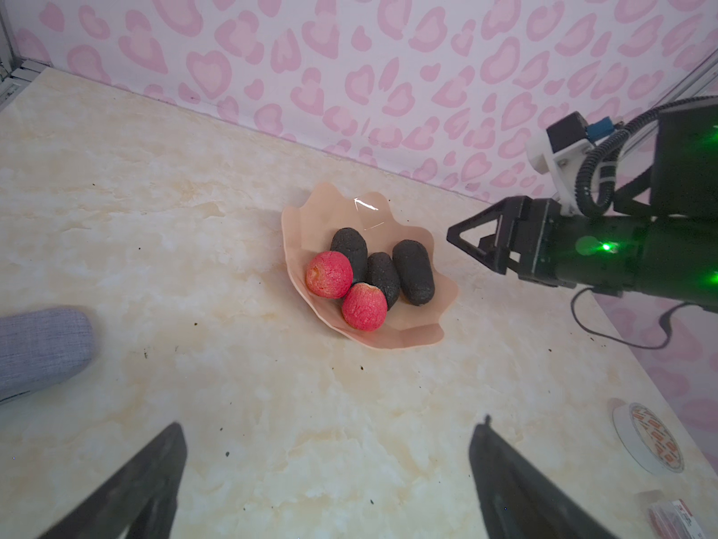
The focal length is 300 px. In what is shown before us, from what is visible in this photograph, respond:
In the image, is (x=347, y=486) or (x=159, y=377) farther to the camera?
(x=347, y=486)

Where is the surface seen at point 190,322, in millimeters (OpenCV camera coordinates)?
(-179, 52, 301)

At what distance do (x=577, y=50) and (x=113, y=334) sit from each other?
2.768 feet

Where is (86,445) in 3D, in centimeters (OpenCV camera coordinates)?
(-21.2, 12.8, 21.1)

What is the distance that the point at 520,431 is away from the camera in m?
0.42

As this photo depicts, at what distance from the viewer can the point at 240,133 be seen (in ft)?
1.72

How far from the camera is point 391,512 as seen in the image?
0.29 meters

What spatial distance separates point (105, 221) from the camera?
0.32m

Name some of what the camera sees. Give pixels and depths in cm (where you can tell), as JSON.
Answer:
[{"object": "peach-pink fruit bowl", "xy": [375, 337]}, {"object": "tape roll", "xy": [646, 436], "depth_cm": 50.3}]

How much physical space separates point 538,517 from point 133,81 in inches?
26.99

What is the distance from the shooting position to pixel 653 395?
0.63 meters

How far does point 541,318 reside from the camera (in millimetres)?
607

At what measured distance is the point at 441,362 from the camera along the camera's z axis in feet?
1.41

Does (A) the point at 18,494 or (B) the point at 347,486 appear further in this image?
(B) the point at 347,486

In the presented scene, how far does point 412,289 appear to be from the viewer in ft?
1.32

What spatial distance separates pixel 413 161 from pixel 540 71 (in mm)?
270

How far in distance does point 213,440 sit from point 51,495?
109 millimetres

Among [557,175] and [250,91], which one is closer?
[557,175]
